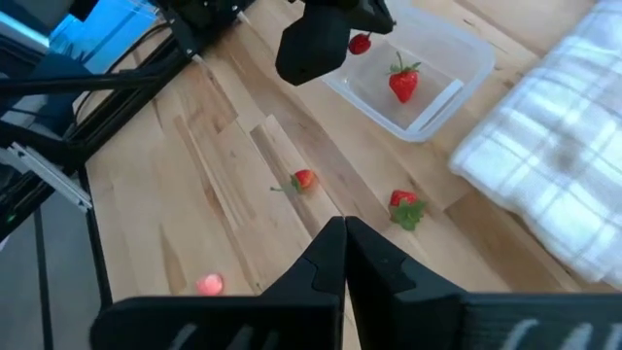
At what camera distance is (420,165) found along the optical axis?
13.49 inches

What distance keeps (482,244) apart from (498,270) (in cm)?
2.6

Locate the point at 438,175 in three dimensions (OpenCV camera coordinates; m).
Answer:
(0.126, -0.001, 0.331)

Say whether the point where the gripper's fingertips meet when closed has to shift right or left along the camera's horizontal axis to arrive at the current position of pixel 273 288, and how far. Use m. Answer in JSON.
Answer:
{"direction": "left", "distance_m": 0.019}

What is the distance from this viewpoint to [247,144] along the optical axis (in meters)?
0.451

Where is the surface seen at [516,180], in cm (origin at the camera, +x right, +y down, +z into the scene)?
(16.9, 0.4, 26.7)

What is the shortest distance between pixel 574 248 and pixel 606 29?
0.196 m

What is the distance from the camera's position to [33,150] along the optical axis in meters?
0.532

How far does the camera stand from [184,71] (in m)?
0.561

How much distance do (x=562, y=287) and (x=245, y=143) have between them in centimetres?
39.1

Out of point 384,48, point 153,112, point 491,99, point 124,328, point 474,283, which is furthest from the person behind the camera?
point 153,112

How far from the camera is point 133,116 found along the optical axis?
58.3 cm

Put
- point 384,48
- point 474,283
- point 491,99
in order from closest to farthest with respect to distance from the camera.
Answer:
1. point 474,283
2. point 491,99
3. point 384,48

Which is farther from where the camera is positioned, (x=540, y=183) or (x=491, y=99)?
(x=491, y=99)

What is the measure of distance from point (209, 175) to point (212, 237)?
0.305 ft

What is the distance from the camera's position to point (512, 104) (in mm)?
291

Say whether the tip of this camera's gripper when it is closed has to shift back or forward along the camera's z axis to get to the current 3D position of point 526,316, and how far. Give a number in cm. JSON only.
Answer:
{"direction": "back", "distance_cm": 7.4}

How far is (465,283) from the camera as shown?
0.961 ft

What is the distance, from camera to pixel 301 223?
380 mm

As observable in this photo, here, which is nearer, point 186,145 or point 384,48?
point 384,48

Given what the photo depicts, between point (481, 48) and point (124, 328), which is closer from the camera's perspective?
point (124, 328)

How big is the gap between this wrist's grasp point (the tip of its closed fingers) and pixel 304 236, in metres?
0.270

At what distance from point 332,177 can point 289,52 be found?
175 millimetres

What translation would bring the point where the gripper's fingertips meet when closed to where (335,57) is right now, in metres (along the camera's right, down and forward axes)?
(0.002, -0.103, 0.115)

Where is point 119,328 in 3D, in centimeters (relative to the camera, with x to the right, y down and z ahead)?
(-2.3, 1.7, 3.5)

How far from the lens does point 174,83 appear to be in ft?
1.848

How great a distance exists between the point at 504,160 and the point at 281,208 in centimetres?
24.9
